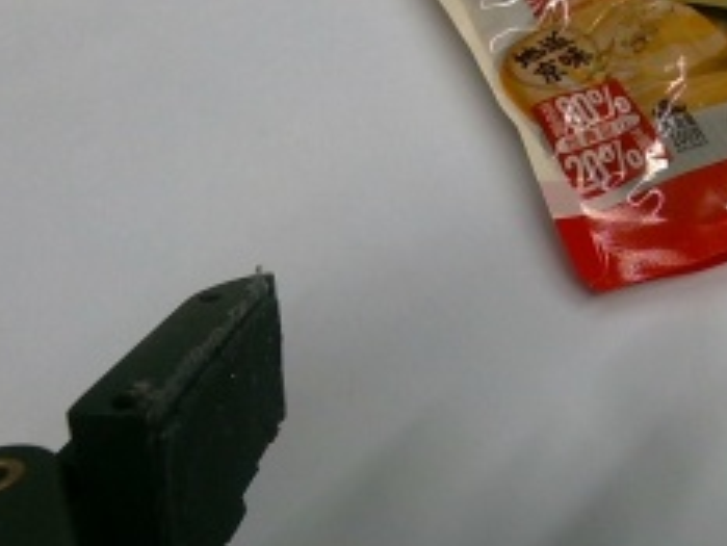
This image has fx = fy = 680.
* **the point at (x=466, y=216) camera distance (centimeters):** 15.9
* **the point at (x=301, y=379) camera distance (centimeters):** 14.1
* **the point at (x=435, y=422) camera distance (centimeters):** 13.4
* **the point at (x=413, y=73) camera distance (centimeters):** 18.5
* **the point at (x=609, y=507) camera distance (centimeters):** 12.2
